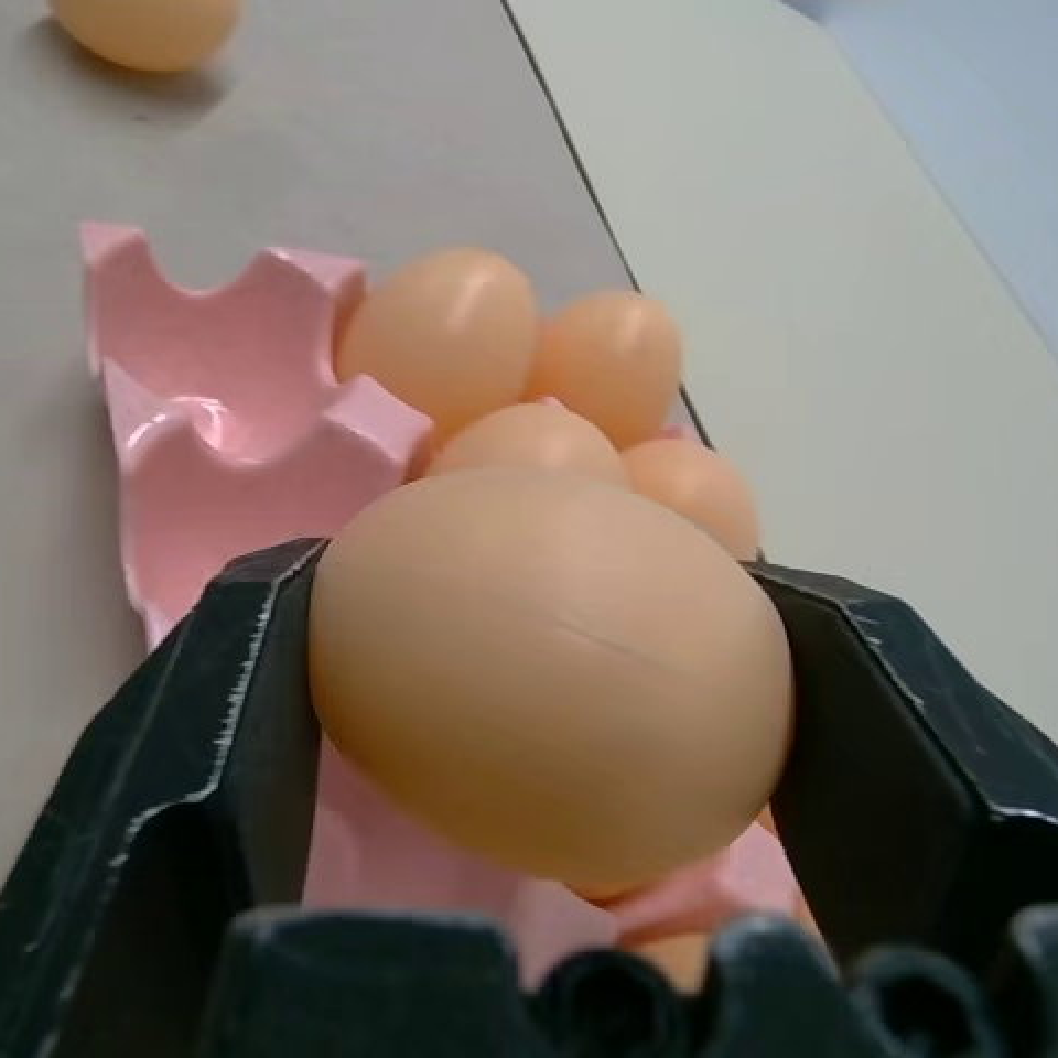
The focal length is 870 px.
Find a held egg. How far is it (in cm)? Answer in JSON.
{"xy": [549, 673], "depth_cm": 7.4}
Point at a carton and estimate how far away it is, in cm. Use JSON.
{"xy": [221, 422], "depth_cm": 17.3}
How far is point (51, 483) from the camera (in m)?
0.16
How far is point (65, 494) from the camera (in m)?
0.16
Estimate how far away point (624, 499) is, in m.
0.09
